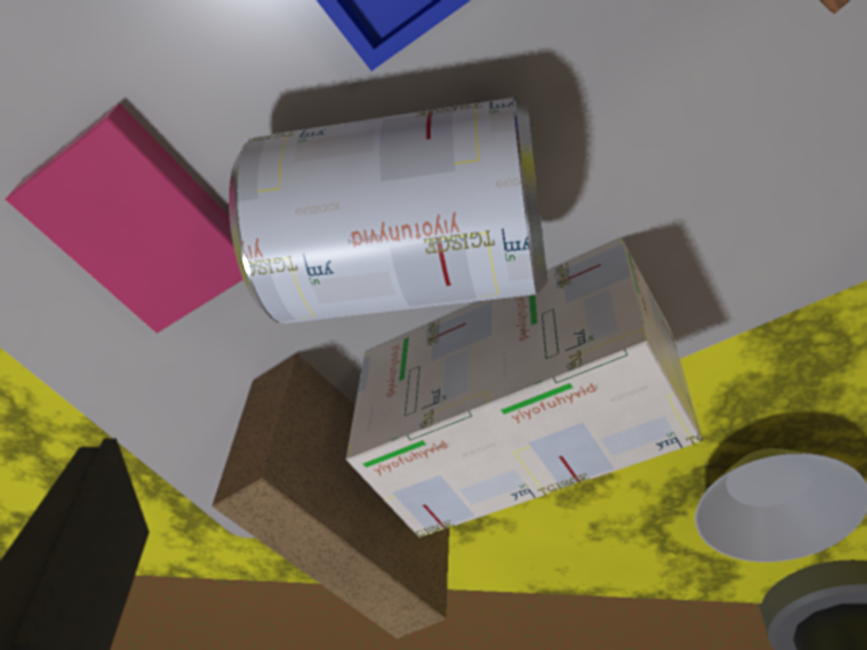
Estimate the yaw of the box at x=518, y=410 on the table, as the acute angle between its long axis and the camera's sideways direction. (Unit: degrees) 31
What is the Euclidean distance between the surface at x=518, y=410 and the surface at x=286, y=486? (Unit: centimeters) 10.8
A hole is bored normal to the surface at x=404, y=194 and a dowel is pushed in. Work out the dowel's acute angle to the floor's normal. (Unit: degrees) 40
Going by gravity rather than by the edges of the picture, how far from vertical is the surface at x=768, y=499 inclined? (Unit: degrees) 89
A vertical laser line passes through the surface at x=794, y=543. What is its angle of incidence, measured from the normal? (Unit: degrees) 48
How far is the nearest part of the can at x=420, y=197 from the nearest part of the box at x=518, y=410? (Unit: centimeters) 2.3
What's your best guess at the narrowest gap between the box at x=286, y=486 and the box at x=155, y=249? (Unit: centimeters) 5.3
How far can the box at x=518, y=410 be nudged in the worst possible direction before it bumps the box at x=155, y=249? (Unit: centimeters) 7.2
